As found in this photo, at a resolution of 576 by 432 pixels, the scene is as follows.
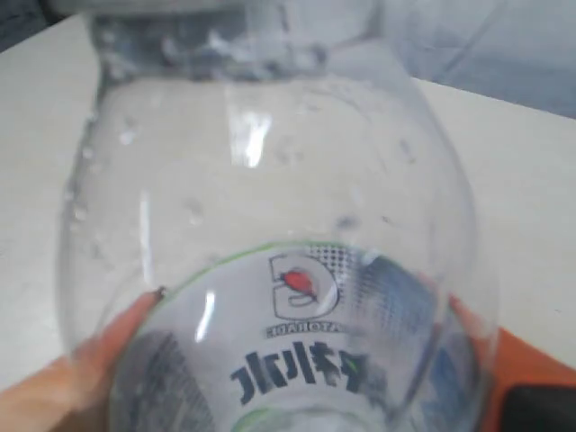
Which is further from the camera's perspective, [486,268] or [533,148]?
[533,148]

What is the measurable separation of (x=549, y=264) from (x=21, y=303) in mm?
426

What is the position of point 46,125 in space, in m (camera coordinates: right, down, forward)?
(-0.295, -0.087, 0.549)

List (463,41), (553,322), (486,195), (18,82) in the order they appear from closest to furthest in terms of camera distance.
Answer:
1. (553,322)
2. (486,195)
3. (463,41)
4. (18,82)

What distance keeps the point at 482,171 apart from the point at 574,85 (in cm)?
16.1

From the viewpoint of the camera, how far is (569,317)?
12.22 inches

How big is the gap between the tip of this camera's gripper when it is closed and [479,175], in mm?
338

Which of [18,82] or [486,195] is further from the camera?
[18,82]

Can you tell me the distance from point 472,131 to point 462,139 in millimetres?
16

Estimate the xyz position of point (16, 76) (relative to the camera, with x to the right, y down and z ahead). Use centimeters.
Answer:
(-38.8, -17.4, 64.4)

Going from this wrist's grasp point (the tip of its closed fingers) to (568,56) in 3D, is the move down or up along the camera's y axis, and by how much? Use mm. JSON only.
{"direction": "up", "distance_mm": 175}

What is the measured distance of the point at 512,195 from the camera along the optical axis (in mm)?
388

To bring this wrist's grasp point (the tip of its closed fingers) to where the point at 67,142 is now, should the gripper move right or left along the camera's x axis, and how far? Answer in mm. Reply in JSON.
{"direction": "left", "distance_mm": 256}

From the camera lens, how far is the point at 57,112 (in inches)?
22.19

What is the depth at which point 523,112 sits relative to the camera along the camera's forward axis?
455mm

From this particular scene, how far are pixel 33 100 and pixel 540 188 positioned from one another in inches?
23.70

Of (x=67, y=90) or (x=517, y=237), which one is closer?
(x=517, y=237)

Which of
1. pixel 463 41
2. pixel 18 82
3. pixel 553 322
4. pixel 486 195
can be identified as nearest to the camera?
pixel 553 322

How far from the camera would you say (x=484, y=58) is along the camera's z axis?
1.677 feet

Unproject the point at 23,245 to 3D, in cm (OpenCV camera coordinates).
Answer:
(-24.7, 4.6, 42.0)

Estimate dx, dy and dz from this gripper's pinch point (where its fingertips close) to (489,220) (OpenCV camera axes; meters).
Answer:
(0.168, -0.013, 0.254)

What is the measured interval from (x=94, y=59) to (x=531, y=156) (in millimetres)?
575

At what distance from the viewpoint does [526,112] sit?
45.4 cm

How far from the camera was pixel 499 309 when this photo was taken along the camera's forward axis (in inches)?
12.68

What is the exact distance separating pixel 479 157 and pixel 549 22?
0.522 ft

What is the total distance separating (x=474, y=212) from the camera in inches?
15.02

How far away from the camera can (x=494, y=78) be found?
0.520 meters
